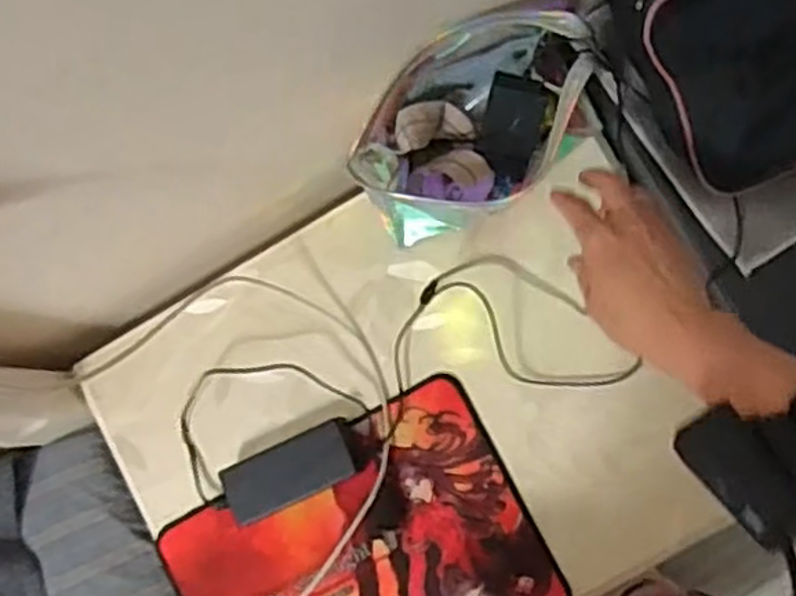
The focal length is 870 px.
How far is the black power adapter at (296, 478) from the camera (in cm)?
77.0
